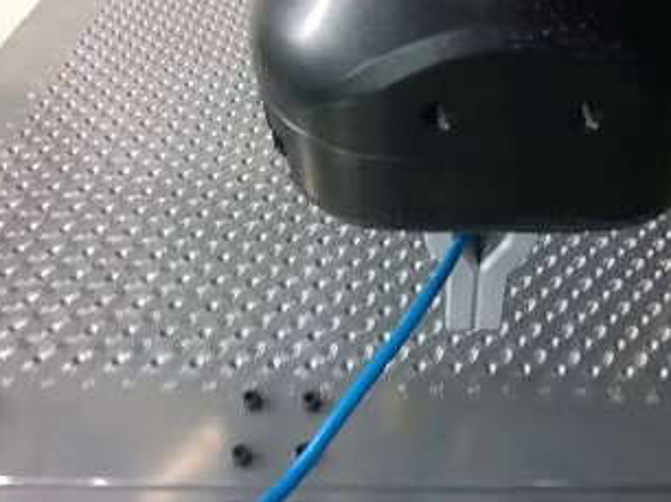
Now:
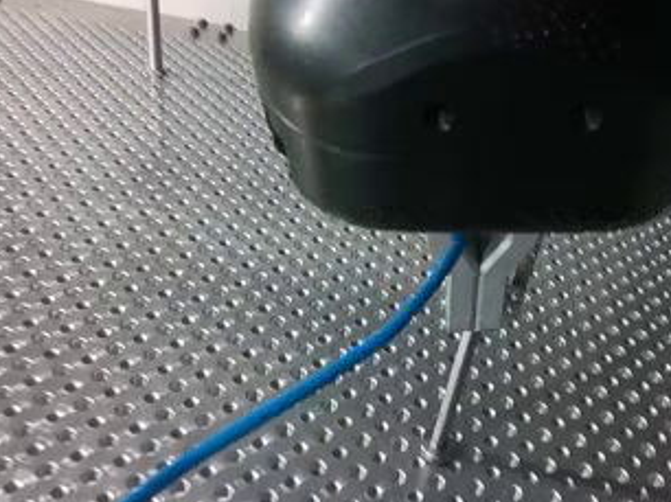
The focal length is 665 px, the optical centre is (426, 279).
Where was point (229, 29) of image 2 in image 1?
out of view
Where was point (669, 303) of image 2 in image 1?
out of view
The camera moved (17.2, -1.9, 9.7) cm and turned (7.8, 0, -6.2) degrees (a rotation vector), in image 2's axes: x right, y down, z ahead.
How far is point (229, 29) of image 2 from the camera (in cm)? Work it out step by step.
In image 1: out of view, so can't triangulate
Estimated depth ≈ 76.2 cm
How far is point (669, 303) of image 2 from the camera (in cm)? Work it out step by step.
In image 1: out of view, so can't triangulate
Estimated depth ≈ 49.2 cm
